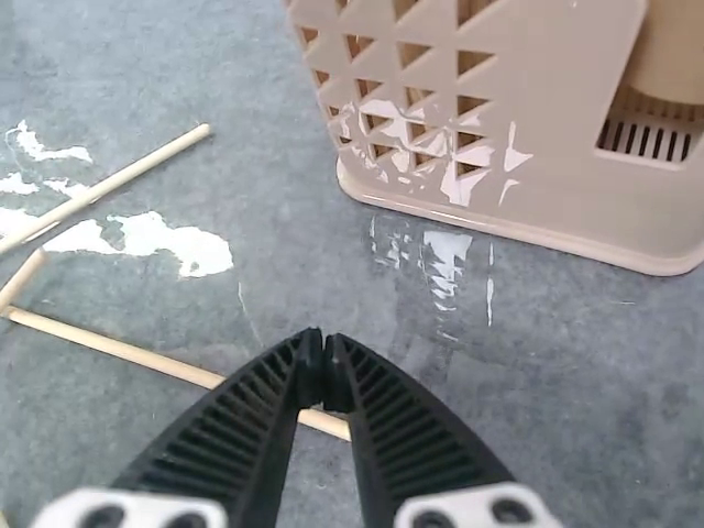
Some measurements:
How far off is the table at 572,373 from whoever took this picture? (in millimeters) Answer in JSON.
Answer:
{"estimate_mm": 168}
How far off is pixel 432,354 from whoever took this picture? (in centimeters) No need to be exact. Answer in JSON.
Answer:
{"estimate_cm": 18}
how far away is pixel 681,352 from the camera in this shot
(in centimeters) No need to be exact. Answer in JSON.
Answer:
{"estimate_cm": 17}
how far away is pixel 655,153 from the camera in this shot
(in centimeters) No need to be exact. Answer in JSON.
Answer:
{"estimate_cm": 14}
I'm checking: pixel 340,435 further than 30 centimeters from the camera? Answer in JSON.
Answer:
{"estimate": false}
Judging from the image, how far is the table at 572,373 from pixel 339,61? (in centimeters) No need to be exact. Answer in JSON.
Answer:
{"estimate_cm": 13}
